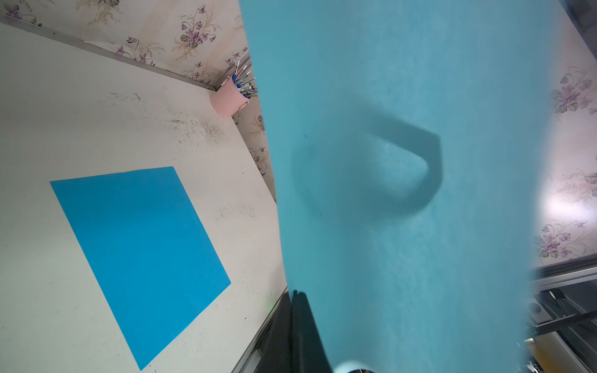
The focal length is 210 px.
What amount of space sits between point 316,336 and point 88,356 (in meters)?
0.38

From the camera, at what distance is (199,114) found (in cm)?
67.5

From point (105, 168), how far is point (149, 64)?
39.3cm

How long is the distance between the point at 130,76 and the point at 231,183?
0.35 metres

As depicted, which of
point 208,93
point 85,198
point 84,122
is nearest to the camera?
point 85,198

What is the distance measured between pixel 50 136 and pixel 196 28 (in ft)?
1.51

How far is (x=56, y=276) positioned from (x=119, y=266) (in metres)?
0.07

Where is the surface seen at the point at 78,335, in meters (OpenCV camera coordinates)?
(-0.285, 0.187, 0.274)

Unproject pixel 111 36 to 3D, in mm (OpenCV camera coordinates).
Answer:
(-445, -335, 507)

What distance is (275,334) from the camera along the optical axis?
0.07 metres

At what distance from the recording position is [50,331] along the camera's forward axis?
0.26m

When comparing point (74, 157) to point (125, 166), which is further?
point (125, 166)

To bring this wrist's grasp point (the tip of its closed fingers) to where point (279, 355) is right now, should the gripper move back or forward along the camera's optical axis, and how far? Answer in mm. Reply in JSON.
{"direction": "back", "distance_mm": 33}

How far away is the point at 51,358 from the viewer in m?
0.25

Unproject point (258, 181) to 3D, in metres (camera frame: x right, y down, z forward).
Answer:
(-0.137, -0.006, 0.783)

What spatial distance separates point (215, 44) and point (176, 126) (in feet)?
1.03

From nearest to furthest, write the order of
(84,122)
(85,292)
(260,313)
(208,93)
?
(85,292) < (84,122) < (260,313) < (208,93)

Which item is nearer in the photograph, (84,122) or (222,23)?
(84,122)

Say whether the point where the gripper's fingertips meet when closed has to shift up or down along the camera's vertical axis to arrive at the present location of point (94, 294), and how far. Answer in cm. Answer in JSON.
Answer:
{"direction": "down", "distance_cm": 10.0}

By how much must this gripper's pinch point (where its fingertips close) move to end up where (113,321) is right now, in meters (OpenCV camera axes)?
(-0.267, 0.139, 0.212)

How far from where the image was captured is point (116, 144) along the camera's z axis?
1.383 ft

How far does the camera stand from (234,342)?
44.4 centimetres

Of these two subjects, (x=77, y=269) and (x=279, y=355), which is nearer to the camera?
(x=279, y=355)

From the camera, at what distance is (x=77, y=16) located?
0.44 meters

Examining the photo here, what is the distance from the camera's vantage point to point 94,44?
497 mm

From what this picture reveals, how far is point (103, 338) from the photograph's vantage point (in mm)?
291

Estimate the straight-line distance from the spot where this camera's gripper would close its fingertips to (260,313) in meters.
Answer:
0.51
